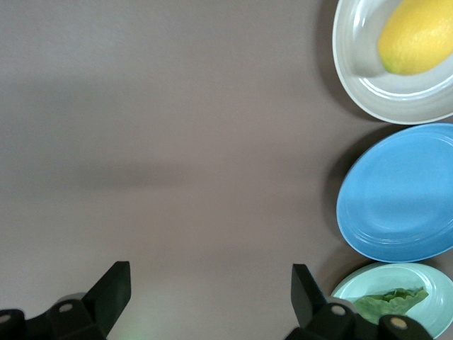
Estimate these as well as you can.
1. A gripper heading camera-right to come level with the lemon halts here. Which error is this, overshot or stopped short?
stopped short
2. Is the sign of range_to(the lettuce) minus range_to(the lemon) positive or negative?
positive
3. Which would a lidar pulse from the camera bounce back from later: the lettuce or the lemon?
the lettuce
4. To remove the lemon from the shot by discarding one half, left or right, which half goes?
right
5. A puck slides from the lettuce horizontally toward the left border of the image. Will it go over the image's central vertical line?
yes
